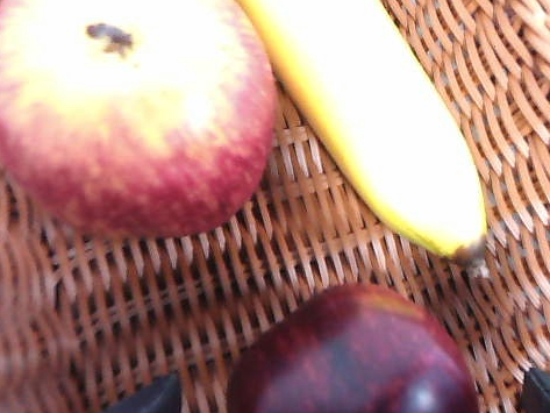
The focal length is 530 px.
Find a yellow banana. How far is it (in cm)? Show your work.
Position in the image: (363, 119)
Edge pixels: (322, 141), (426, 75)
Apparent span = sqrt((426 - 322)**2 + (141 - 75)**2) = 123 px
Actual span ~ 3.7 cm
Distance from the camera = focal length * actual span / apparent span = 530 * 3.7 / 123 = 15.9 cm
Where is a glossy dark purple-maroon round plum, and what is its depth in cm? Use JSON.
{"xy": [354, 411], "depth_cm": 10.6}
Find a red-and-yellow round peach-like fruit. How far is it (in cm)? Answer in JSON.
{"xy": [122, 101], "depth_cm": 11.2}
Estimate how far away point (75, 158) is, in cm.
11.3
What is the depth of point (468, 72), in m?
0.173
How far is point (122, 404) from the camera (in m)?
0.105
